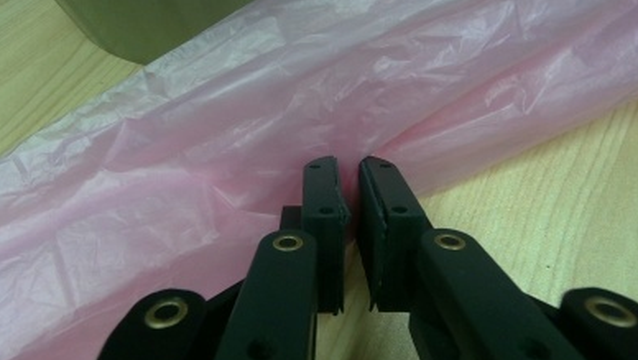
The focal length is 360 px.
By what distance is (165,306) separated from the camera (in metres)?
0.06

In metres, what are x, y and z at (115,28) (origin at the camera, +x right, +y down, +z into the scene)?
(-0.079, -0.059, 0.139)

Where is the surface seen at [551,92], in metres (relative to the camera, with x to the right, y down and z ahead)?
(0.072, -0.027, 0.110)

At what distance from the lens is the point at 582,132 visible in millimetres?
120

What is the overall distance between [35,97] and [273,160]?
11.6 cm

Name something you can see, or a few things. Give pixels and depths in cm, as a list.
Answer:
- pink plastic bag (300,110): 11.1 cm

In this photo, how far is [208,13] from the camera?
0.12 m

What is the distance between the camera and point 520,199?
115 millimetres

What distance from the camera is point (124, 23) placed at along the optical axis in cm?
13.5

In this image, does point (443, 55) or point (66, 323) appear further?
point (443, 55)

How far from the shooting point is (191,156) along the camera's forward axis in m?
0.11

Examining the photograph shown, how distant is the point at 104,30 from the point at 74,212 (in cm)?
8.2

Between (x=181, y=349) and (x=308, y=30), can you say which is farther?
(x=308, y=30)

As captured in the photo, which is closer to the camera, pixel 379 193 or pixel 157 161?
pixel 379 193

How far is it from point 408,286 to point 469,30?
0.309 ft

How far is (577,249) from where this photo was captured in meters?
0.11

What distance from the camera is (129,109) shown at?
0.12m

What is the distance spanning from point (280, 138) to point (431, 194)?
4.7 cm
